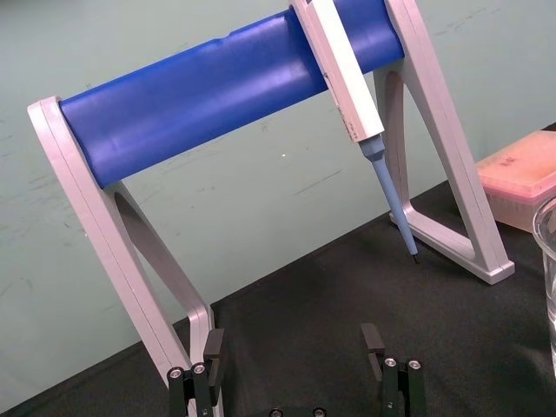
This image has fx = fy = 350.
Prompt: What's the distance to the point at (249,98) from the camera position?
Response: 26.5 cm

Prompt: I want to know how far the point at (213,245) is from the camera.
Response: 69.6 cm

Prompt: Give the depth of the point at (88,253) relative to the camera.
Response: 63.6 cm

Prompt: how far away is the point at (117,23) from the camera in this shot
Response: 55.5 cm

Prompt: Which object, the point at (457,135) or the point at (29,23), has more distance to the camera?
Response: the point at (29,23)

